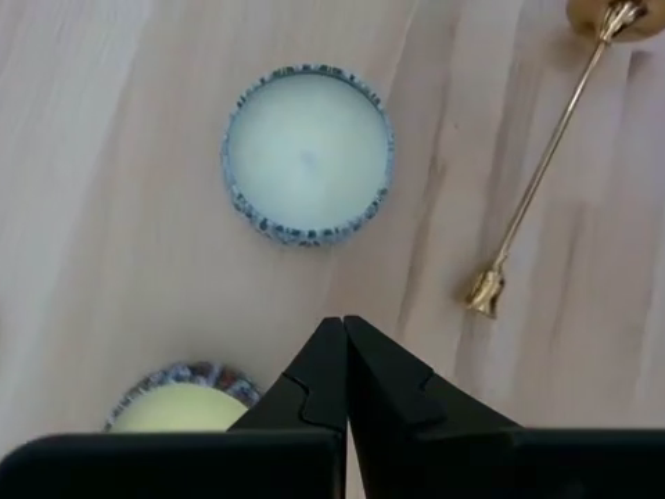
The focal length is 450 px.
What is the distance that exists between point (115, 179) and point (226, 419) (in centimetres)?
10.7

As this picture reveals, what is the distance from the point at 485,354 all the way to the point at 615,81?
238 millimetres

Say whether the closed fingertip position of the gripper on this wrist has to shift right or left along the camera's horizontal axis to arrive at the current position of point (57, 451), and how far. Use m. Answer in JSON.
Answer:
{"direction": "left", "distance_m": 0.023}

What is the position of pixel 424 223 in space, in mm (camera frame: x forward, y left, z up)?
(343, -68, 19)

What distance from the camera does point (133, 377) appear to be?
0.565ft

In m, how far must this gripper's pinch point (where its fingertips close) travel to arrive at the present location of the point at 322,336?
0.017

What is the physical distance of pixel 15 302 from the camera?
6.67 inches

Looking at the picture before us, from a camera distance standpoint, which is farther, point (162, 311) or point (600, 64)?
point (600, 64)

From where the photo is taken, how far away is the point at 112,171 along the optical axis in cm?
17.8

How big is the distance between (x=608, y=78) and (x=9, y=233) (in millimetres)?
420

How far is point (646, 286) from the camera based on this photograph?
360mm

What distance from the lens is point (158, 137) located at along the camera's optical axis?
18.2cm

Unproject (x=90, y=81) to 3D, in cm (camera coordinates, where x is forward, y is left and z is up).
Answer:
(18.0, 10.2, 7.1)

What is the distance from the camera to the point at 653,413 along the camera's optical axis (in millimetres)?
353

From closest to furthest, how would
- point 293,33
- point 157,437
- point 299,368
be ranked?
1. point 157,437
2. point 299,368
3. point 293,33

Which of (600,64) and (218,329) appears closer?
(218,329)

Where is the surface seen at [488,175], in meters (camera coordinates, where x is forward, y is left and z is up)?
(0.352, -0.118, 0.056)

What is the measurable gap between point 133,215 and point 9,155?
5.8 centimetres

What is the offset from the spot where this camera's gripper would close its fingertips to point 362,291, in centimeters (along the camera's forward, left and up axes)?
(22.3, -2.0, -1.1)

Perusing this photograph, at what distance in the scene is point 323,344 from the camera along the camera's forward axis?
0.088 m

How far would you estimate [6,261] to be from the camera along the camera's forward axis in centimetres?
17.0

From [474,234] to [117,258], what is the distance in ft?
0.849

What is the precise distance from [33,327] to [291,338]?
0.340 feet

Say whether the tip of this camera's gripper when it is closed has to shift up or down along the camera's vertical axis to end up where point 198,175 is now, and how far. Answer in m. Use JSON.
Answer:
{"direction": "up", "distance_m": 0.051}

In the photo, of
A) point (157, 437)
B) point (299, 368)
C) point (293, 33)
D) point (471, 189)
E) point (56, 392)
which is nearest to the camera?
point (157, 437)

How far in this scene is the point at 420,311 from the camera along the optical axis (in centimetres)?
33.7

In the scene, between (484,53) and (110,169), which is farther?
(484,53)
